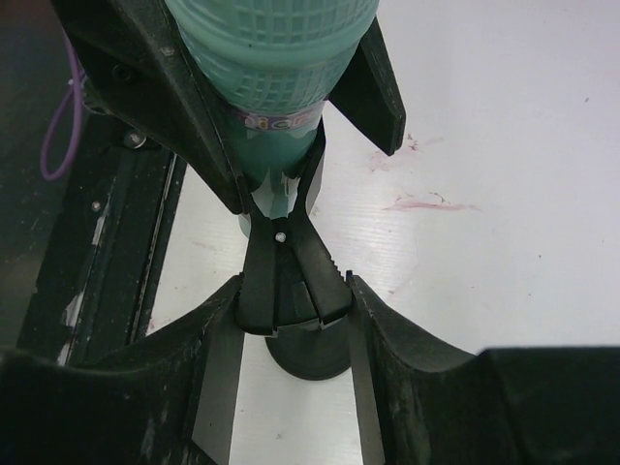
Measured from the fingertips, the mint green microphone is 9 centimetres away.
